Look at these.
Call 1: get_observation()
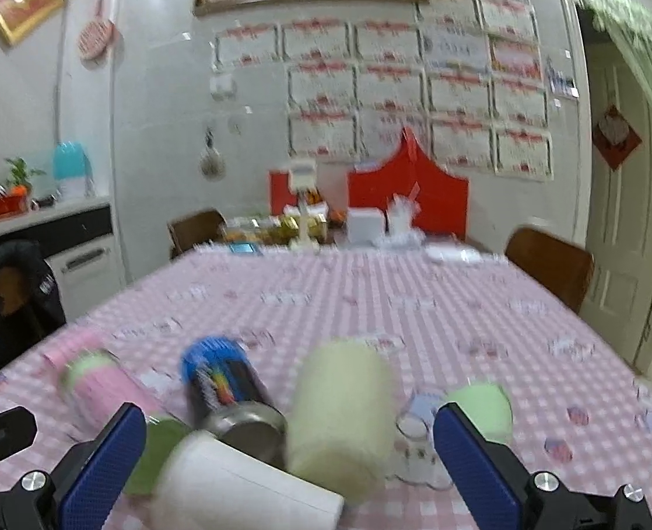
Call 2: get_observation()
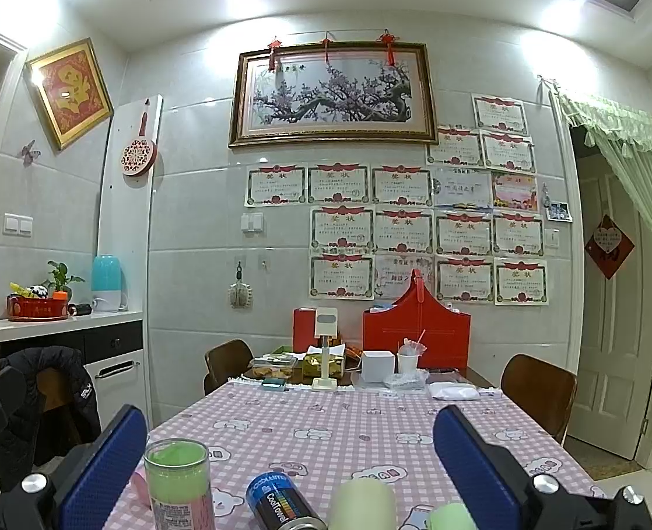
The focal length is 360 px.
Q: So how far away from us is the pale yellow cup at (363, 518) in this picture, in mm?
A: That's 295 mm.
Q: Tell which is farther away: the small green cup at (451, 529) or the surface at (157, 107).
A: The surface at (157, 107) is more distant.
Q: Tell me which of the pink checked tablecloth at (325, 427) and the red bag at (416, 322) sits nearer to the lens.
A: The pink checked tablecloth.
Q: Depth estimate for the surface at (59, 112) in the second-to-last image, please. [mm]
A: It's roughly 1324 mm from the lens.
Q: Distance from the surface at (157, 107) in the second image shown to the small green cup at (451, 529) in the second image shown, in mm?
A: I get 2084 mm.
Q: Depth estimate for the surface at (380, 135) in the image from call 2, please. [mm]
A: The depth is 1549 mm.
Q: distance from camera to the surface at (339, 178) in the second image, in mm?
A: 1578 mm, roughly.
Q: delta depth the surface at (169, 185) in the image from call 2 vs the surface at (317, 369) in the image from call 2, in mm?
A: Roughly 550 mm.
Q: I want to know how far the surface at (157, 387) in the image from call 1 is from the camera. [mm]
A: About 326 mm.
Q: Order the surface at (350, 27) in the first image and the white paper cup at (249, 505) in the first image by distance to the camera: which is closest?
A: The closer one is the white paper cup at (249, 505) in the first image.
